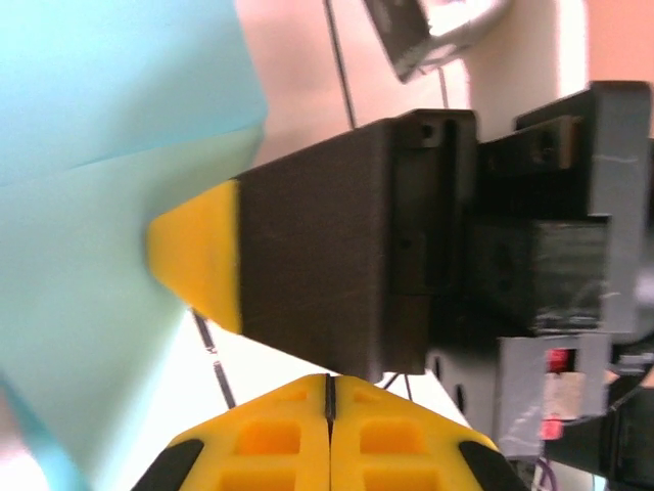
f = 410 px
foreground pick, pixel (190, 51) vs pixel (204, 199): pixel (204, 199)
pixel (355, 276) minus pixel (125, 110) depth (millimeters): -21
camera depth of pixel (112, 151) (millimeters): 107
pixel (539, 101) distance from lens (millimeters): 93
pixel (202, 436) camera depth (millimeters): 65
